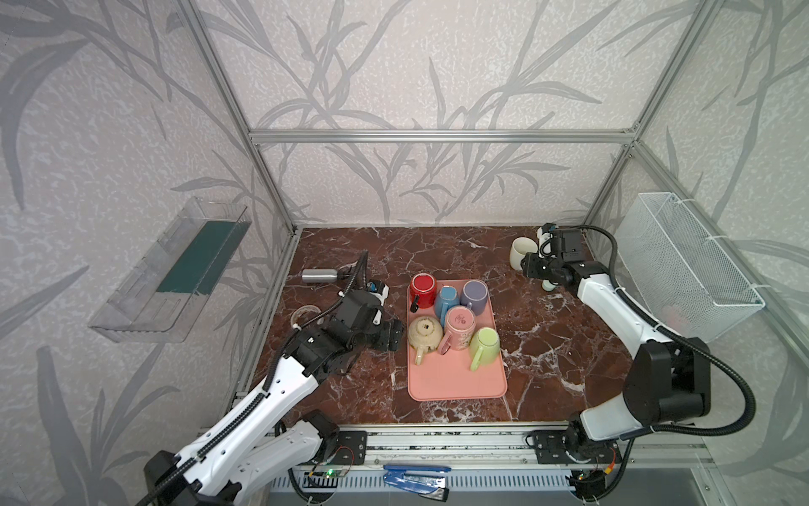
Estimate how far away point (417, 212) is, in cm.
123.4
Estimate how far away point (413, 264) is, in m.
1.122
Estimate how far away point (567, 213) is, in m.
1.247
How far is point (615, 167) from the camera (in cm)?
105.2
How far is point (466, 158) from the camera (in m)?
1.061
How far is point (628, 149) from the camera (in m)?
0.987
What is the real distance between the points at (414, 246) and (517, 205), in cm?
43.8
